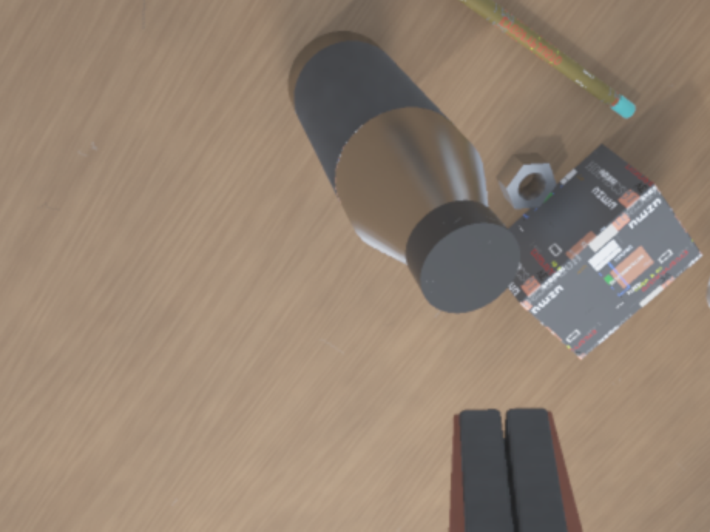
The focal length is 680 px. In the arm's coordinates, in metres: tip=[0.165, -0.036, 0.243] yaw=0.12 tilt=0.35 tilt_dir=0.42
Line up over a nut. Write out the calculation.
Nut: pixel (534, 187)
Spot straight below the gripper: (282, 57)
Offset right in the picture ≈ 0.121 m
Offset up in the picture ≈ -0.087 m
Picture right, in the arm's axes = (cos(yaw), sin(yaw)) = (cos(0.12), sin(0.12)) = (0.993, 0.120)
Picture up, in the arm's axes = (-sin(yaw), cos(yaw)) = (-0.120, 0.993)
Move = offset right · picture right + offset up · picture up = 0.121 · (0.993, 0.120) + (-0.087) · (-0.120, 0.993) = (0.131, -0.072) m
Target = tip + move = (0.165, -0.036) + (0.131, -0.072) = (0.296, -0.108) m
Length of the move = √(0.131² + (-0.072)²) = 0.149 m
Lined up before the move (within 0.02 m)? 0.149 ≥ 0.02, so no
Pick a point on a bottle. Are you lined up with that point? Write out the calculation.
Bottle: pixel (402, 171)
Spot straight below the gripper: (282, 57)
Offset right in the picture ≈ 0.015 m
Offset up in the picture ≈ 0.000 m
Picture right, in the arm's axes = (cos(yaw), sin(yaw)) = (cos(0.12), sin(0.12)) = (0.993, 0.120)
Picture up, in the arm's axes = (-sin(yaw), cos(yaw)) = (-0.120, 0.993)
Move = offset right · picture right + offset up · picture up = 0.015 · (0.993, 0.120) + 0.000 · (-0.120, 0.993) = (0.015, 0.002) m
Target = tip + move = (0.165, -0.036) + (0.015, 0.002) = (0.180, -0.034) m
Length of the move = √(0.015² + 0.002²) = 0.015 m
Lined up (within 0.02 m)? 0.015 < 0.02, so yes
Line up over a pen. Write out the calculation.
Pen: pixel (536, 43)
Spot straight below the gripper: (282, 57)
Offset right in the picture ≈ 0.116 m
Offset up in the picture ≈ -0.008 m, ignoring height (the point only appears above the landing spot because of the viewpoint)
Picture right, in the arm's axes = (cos(yaw), sin(yaw)) = (cos(0.12), sin(0.12)) = (0.993, 0.120)
Picture up, in the arm's axes = (-sin(yaw), cos(yaw)) = (-0.120, 0.993)
Move = offset right · picture right + offset up · picture up = 0.116 · (0.993, 0.120) + (-0.008) · (-0.120, 0.993) = (0.116, 0.006) m
Target = tip + move = (0.165, -0.036) + (0.116, 0.006) = (0.281, -0.030) m
Length of the move = √(0.116² + 0.006²) = 0.116 m
Lined up before the move (within 0.02 m)? 0.116 ≥ 0.02, so no
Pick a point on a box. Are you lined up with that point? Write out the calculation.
Box: pixel (598, 250)
Spot straight below the gripper: (282, 57)
Offset right in the picture ≈ 0.136 m
Offset up in the picture ≈ -0.104 m
Picture right, in the arm's axes = (cos(yaw), sin(yaw)) = (cos(0.12), sin(0.12)) = (0.993, 0.120)
Picture up, in the arm's axes = (-sin(yaw), cos(yaw)) = (-0.120, 0.993)
Move = offset right · picture right + offset up · picture up = 0.136 · (0.993, 0.120) + (-0.104) · (-0.120, 0.993) = (0.148, -0.087) m
Target = tip + move = (0.165, -0.036) + (0.148, -0.087) = (0.313, -0.123) m
Length of the move = √(0.148² + (-0.087)²) = 0.172 m
Lined up (within 0.02 m)? 0.172 ≥ 0.02, so no
